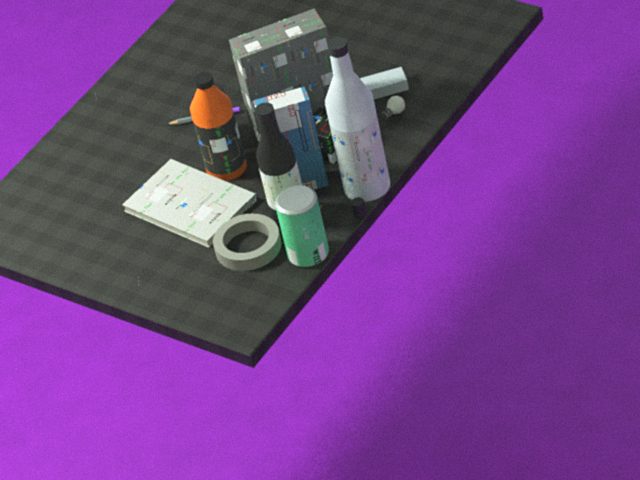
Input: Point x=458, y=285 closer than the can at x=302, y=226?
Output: No
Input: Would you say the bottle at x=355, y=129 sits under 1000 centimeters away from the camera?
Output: Yes
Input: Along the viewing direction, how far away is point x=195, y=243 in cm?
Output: ~416 centimeters
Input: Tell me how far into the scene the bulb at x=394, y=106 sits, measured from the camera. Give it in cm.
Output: ~429 centimeters
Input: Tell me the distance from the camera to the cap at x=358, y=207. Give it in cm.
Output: ~412 centimeters
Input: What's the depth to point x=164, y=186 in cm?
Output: ~425 centimeters
